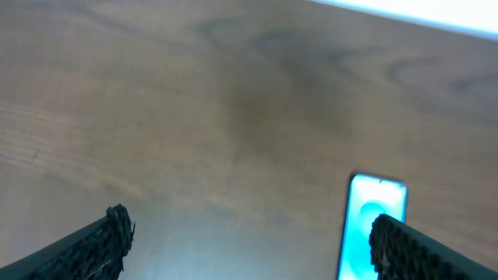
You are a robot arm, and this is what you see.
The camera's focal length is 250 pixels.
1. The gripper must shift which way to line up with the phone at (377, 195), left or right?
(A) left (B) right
(B) right
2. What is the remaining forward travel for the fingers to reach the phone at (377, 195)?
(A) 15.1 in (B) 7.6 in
(B) 7.6 in
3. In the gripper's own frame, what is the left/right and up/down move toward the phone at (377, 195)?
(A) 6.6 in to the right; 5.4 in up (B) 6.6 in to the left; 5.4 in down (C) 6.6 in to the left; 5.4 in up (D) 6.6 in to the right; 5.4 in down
(D) 6.6 in to the right; 5.4 in down
